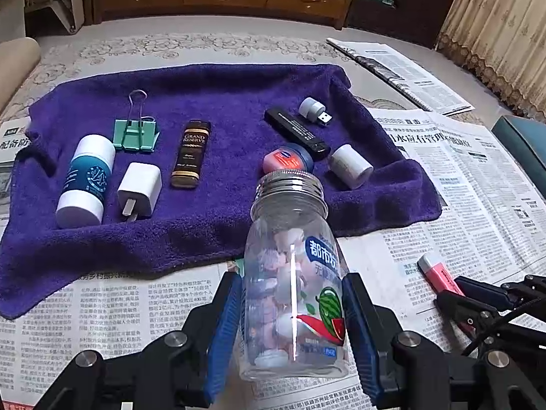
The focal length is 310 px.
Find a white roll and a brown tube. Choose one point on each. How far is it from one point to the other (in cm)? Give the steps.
White roll: pixel (350, 166), depth ≈ 26.1 cm
Brown tube: pixel (191, 161), depth ≈ 24.2 cm
Difference across the image ≈ 13.3 cm
Depth difference = 26.1 − 24.2 = 1.9 cm
Total distance = √(difference across the image² + depth difference²) = √(13.3² + 1.9²) = 13.4 cm
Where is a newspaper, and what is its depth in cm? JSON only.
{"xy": [97, 331], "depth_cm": 15.2}
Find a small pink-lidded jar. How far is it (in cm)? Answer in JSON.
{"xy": [286, 160], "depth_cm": 25.3}
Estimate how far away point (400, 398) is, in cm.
6.1
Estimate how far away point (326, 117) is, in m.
0.325
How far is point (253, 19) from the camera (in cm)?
178.6
